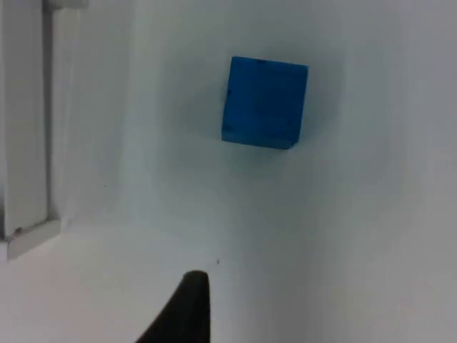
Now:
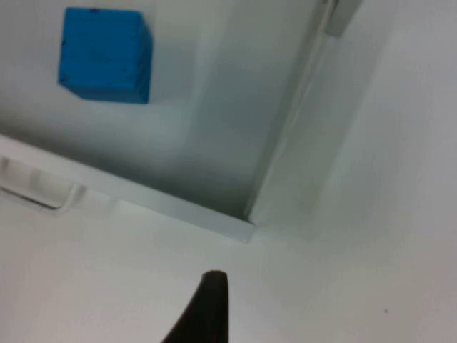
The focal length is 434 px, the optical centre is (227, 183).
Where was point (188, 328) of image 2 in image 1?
on the gripper
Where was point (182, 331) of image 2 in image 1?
on the gripper
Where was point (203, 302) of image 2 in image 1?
on the gripper
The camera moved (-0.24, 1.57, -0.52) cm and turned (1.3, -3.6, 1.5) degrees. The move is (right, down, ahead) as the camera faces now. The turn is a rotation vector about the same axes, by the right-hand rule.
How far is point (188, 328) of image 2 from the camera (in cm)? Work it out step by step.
In image 1: it moves with the camera, so can't triangulate
Estimated depth ≈ 8.2 cm
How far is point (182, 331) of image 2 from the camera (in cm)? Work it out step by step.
In image 1: it moves with the camera, so can't triangulate
Estimated depth ≈ 8.1 cm
